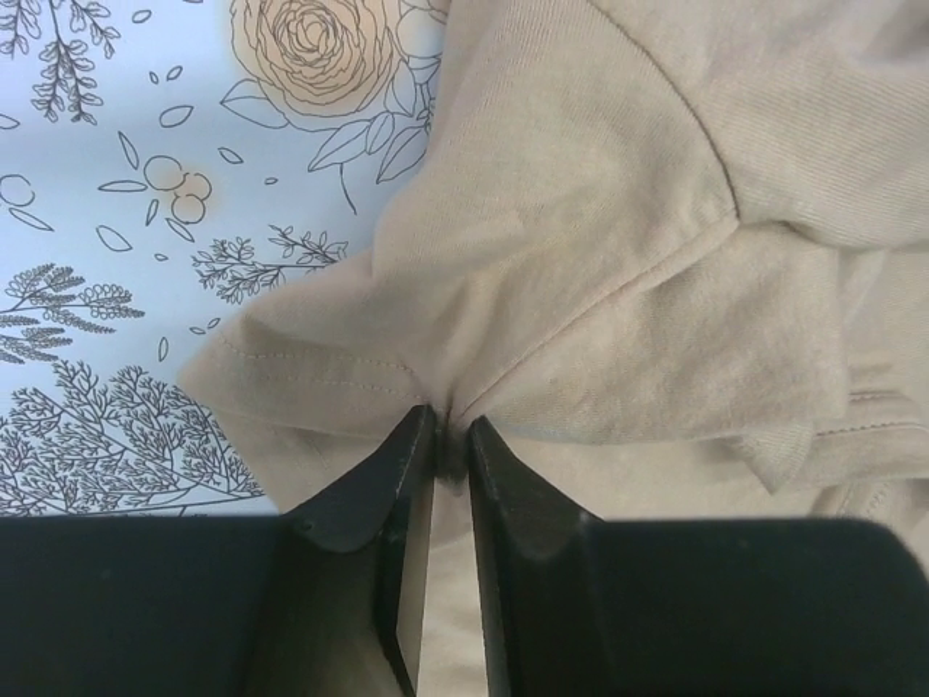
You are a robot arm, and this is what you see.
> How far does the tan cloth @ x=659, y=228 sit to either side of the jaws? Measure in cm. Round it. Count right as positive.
4
